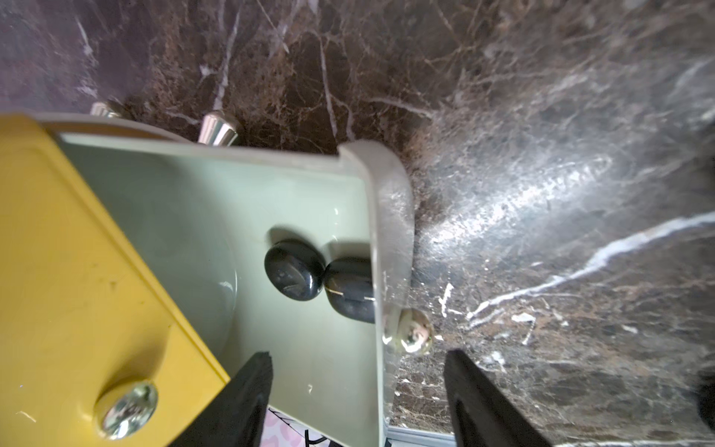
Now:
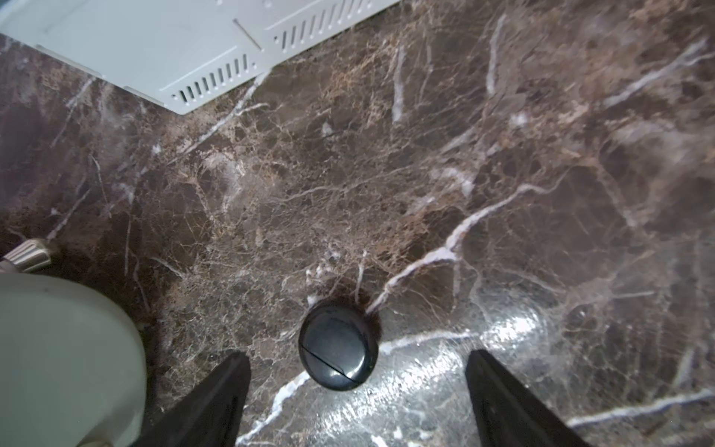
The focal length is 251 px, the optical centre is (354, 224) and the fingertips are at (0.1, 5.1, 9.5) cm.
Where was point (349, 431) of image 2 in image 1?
out of view
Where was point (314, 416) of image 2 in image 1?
[674, 269]
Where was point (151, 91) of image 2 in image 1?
out of view
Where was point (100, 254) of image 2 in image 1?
[290, 114]
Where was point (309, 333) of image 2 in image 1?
out of view
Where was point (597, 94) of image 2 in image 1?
out of view
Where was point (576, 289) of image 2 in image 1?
out of view
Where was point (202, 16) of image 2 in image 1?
out of view
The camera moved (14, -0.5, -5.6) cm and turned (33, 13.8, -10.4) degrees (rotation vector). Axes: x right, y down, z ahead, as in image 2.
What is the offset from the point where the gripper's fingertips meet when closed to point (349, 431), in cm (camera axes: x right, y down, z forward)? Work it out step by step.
In image 1: out of view, so can't triangulate
Estimated depth ≈ 16.5 cm
Right of the camera ≈ -0.4 cm
Down from the camera ≈ 12.8 cm
From the fingertips = (right, down, depth) - fingertips = (-0.4, 12.8, 16.5) - (0.1, 5.1, 9.5) = (-0.5, 7.7, 7.0) cm
Would the fingertips close on that exact spot? no
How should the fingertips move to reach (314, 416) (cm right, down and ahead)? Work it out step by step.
In image 1: (674, 269)
Lens distortion: small
Without the rotation = (674, 269) rotated by (-33, -13.8, 10.4) degrees = (603, 483)
Shift in x = 603 - 314 = 289 px
Pixels from centre = 603 - 354 = 249 px
Depth = (focal length * move right - pixels from centre * move ahead) / shift = (251 * 14 - 249 * (-5.6)) / 289 = (3514 - (-1394.4)) / 289 = 4908.4 / 289 = 17.0 cm
Right of the camera ≈ -2.7 cm
Down from the camera ≈ 12.2 cm
From the fingertips = (right, down, depth) - fingertips = (-2.7, 12.2, 17.0) - (0.1, 5.1, 9.5) = (-2.8, 7.1, 7.5) cm
Would the fingertips close on that exact spot? no
